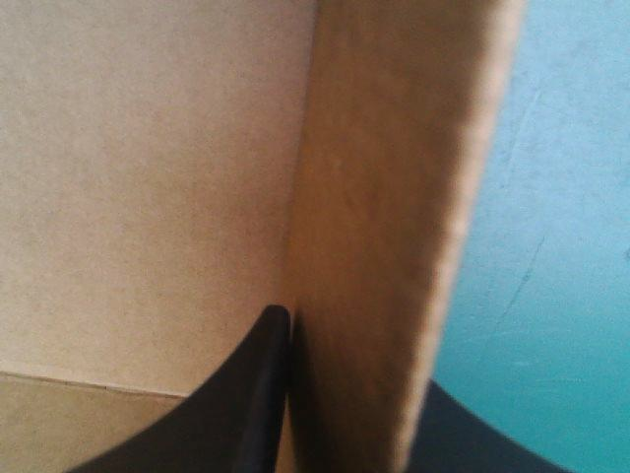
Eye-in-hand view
Which is closer to the camera if you compare the point at x=235, y=132 and the point at x=448, y=455? Answer: The point at x=448, y=455 is nearer.
I'm wondering how far the point at x=208, y=331 is from the point at x=235, y=132. (in inches) Answer: I'd say 3.1 inches.
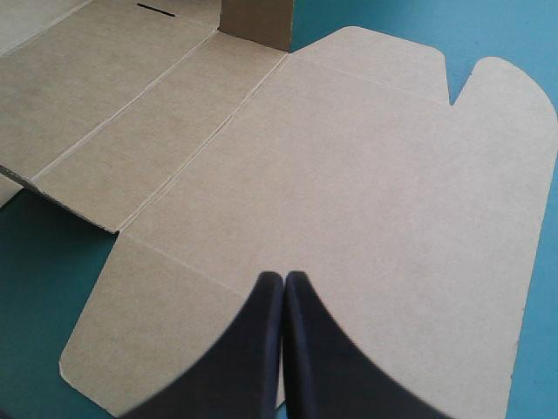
Which is closer to the camera if you compare the point at x=53, y=120 and the point at x=438, y=278? Answer: The point at x=438, y=278 is nearer.
I'm wondering how far the point at x=53, y=120 is from the point at x=480, y=46. (in inches) Answer: I'd say 18.3 inches.
